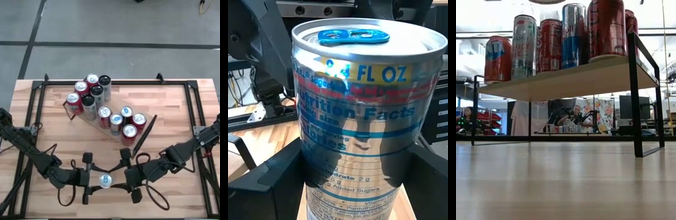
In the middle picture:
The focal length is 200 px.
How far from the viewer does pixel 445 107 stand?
1.982 feet

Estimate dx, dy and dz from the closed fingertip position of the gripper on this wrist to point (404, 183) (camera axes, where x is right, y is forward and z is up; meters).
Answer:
(0.023, -0.017, -0.015)

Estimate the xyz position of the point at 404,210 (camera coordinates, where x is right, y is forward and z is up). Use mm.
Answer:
(103, 305, -156)

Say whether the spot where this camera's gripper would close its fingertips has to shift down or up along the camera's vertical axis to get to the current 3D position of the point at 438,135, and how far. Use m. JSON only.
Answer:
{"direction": "down", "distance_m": 0.063}

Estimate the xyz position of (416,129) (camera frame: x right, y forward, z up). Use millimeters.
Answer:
(30, 74, -7)

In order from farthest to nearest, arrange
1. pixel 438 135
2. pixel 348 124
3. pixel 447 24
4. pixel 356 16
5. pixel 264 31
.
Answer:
pixel 447 24 > pixel 438 135 > pixel 356 16 > pixel 264 31 > pixel 348 124

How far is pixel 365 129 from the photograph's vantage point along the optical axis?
0.211 ft

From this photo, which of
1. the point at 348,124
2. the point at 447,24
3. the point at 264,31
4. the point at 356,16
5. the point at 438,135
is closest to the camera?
the point at 348,124

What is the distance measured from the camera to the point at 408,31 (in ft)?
0.259

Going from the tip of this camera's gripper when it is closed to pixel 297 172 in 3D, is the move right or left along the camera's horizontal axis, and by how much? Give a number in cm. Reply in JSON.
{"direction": "left", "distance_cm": 2.5}

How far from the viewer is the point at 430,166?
0.239 ft

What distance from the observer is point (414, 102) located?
0.063 metres

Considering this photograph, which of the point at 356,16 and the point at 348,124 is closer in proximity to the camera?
the point at 348,124

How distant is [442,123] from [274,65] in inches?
25.47

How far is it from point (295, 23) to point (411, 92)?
0.114 metres

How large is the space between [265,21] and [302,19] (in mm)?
59

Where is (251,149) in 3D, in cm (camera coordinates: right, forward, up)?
(-22.7, 51.2, -10.4)

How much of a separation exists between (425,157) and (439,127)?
626 millimetres

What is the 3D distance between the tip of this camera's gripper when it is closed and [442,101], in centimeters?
57.2

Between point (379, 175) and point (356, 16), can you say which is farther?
point (356, 16)

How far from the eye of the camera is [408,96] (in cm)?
6.1

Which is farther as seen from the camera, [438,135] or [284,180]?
[438,135]

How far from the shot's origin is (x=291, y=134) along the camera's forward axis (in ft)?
1.793

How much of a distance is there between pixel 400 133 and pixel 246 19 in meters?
0.108

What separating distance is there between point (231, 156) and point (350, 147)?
0.232m

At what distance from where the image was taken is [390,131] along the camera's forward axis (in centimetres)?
6.6

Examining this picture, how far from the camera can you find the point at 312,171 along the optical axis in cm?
8.3
